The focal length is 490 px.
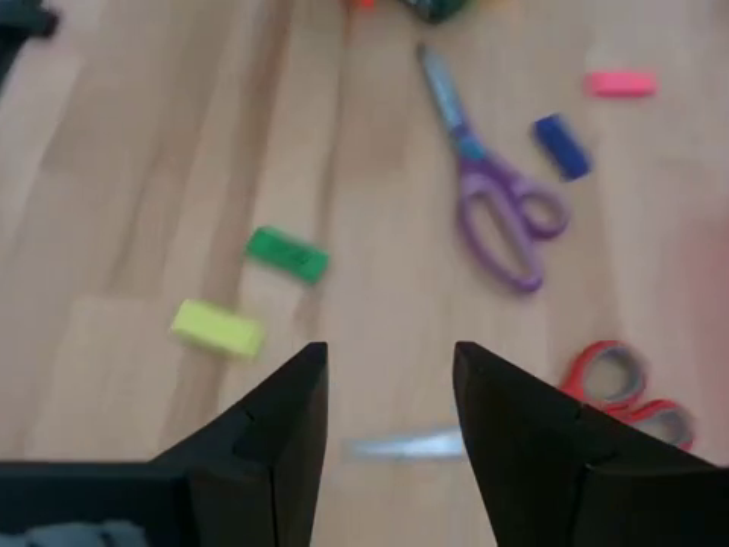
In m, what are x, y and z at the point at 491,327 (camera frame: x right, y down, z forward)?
(0.076, 0.032, 0.299)

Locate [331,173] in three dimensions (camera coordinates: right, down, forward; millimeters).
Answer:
(-22, -66, 327)

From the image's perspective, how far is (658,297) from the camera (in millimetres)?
322

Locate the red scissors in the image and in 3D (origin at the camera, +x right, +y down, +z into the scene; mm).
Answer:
(621, 391), at (150, 69, 292)

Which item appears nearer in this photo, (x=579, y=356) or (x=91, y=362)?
(x=91, y=362)

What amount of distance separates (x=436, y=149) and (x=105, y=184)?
220 millimetres

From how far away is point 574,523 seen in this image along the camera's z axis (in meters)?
0.062

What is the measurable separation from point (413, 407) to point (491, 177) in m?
0.160

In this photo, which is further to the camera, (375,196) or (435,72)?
(435,72)

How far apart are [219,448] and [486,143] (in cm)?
33.1

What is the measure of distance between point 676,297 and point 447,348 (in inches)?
6.22

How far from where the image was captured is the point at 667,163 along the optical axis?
0.366 m

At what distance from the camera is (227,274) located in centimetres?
29.0

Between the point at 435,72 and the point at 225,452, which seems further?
the point at 435,72

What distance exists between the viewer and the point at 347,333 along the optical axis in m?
0.286

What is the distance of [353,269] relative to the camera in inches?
11.90

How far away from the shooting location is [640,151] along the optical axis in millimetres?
367

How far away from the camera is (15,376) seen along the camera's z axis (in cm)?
25.3
